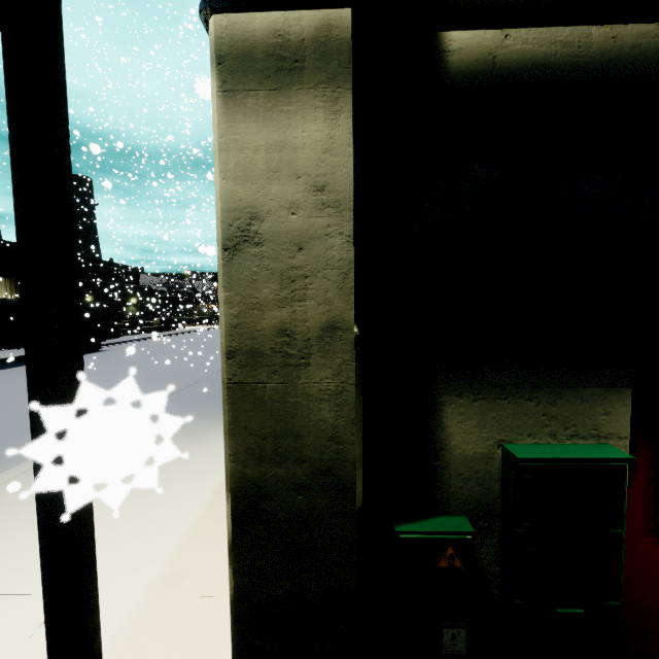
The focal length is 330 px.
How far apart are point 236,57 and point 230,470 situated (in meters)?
2.80

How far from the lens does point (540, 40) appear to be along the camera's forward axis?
2.30m

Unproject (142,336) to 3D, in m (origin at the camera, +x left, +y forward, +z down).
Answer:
(21.91, 38.62, 0.78)

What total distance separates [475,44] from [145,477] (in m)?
3.17

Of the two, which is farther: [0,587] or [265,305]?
[0,587]

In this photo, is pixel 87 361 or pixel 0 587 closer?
pixel 0 587

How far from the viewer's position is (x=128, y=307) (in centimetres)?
4397

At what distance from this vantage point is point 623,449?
8.09 ft

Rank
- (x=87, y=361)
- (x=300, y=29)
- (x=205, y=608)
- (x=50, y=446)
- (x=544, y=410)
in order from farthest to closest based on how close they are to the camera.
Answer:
(x=87, y=361) > (x=205, y=608) > (x=544, y=410) > (x=300, y=29) > (x=50, y=446)

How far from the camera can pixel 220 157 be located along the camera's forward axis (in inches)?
87.0

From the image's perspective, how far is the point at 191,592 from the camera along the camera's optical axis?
3.40 m

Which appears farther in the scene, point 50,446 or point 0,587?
point 0,587

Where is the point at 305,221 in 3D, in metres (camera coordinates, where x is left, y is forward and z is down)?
(0.16, 2.22, -0.73)

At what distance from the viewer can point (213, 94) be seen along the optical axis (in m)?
2.21

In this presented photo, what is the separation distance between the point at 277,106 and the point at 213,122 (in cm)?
45

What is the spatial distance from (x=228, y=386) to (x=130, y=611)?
2778 millimetres

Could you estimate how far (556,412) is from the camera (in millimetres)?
2465

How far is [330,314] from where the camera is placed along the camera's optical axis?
2258 mm

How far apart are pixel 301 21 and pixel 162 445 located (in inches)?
111

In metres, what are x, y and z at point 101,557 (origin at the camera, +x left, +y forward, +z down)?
(2.70, 3.90, 2.70)

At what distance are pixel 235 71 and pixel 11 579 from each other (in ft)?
18.0

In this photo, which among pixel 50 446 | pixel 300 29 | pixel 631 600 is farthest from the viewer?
pixel 631 600

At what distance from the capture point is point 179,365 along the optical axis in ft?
63.6
